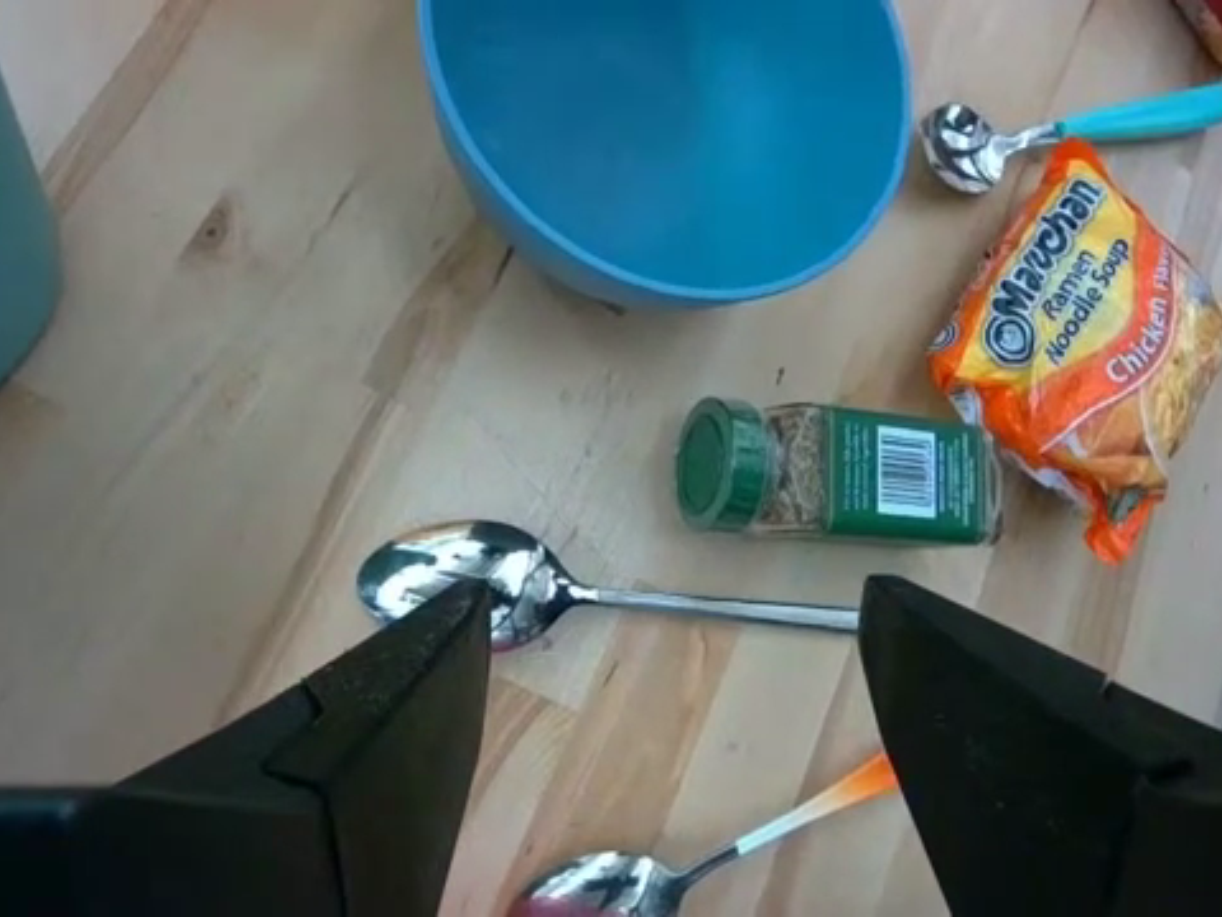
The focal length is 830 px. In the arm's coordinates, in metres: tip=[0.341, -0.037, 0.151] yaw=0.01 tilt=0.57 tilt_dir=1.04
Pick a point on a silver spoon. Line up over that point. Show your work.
Silver spoon: pixel (492, 551)
Going straight down, the gripper lands at: (478, 591)
Error right in the picture ≈ 0.003 m
Error up in the picture ≈ 0.013 m
Picture right, in the arm's axes = (cos(yaw), sin(yaw)) = (cos(0.01), sin(0.01)) = (1.000, 0.010)
Picture up, in the arm's axes = (-sin(yaw), cos(yaw)) = (-0.010, 1.000)
Move = error right × picture right + error up × picture up = 0.003 × (1.000, 0.010) + 0.013 × (-0.010, 1.000) = (0.003, 0.013) m
Goal = tip + move = (0.341, -0.037) + (0.003, 0.013) = (0.344, -0.024) m
Distance to move = √(0.003² + 0.013²) = 0.013 m
Lined up before moving (within 0.02 m)? 0.013 < 0.02, so yes
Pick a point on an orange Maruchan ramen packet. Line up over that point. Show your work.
Orange Maruchan ramen packet: pixel (1083, 345)
Going straight down, the gripper lands at: (478, 591)
Error right in the picture ≈ 0.220 m
Error up in the picture ≈ 0.090 m
Picture right, in the arm's axes = (cos(yaw), sin(yaw)) = (cos(0.01), sin(0.01)) = (1.000, 0.010)
Picture up, in the arm's axes = (-sin(yaw), cos(yaw)) = (-0.010, 1.000)
Move = error right × picture right + error up × picture up = 0.220 × (1.000, 0.010) + 0.090 × (-0.010, 1.000) = (0.219, 0.092) m
Goal = tip + move = (0.341, -0.037) + (0.219, 0.092) = (0.560, 0.055) m
Distance to move = √(0.219² + 0.092²) = 0.238 m
Lined up before moving (within 0.02 m)? 0.238 ≥ 0.02, so no
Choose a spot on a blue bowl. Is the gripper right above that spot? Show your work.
Blue bowl: pixel (675, 131)
Going straight down, the gripper lands at: (478, 591)
Error right in the picture ≈ 0.067 m
Error up in the picture ≈ 0.164 m
Picture right, in the arm's axes = (cos(yaw), sin(yaw)) = (cos(0.01), sin(0.01)) = (1.000, 0.010)
Picture up, in the arm's axes = (-sin(yaw), cos(yaw)) = (-0.010, 1.000)
Move = error right × picture right + error up × picture up = 0.067 × (1.000, 0.010) + 0.164 × (-0.010, 1.000) = (0.065, 0.165) m
Goal = tip + move = (0.341, -0.037) + (0.065, 0.165) = (0.406, 0.128) m
Distance to move = √(0.065² + 0.165²) = 0.177 m
Lined up (within 0.02 m)? 0.177 ≥ 0.02, so no
